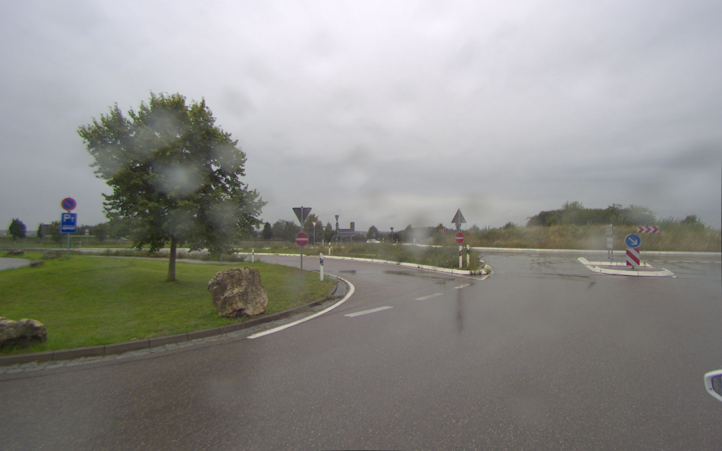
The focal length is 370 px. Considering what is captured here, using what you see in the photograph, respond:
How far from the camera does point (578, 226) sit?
39345 millimetres

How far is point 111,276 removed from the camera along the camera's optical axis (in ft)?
37.7

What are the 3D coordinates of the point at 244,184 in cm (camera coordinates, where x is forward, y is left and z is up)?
(1285, 413, 146)

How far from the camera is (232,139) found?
12099 mm

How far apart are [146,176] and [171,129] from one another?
1443 millimetres

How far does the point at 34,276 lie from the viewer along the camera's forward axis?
9.97 m

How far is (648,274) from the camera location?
1525cm

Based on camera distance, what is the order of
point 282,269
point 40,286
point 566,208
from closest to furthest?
point 40,286, point 282,269, point 566,208

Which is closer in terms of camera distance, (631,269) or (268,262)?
(631,269)

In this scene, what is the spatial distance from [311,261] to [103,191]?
7056 millimetres

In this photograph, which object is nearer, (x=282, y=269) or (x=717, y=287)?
(x=717, y=287)

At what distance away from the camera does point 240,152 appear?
12574mm

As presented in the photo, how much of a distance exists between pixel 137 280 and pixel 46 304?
3806 millimetres

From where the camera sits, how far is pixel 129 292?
9.54 metres

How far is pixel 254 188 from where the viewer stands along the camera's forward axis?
42.4 ft

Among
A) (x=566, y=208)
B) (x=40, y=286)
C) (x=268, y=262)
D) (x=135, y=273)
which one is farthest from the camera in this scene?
(x=566, y=208)

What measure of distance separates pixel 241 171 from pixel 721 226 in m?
43.4

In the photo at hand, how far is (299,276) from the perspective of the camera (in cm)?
1569

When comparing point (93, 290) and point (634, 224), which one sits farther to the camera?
point (634, 224)

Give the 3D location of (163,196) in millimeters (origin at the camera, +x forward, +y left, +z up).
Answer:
(10279, 5567, 852)

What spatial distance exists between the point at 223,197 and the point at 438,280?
11804mm

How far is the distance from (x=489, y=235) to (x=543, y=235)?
5994 mm

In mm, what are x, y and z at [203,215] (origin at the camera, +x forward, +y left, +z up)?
(12172, 5264, 412)
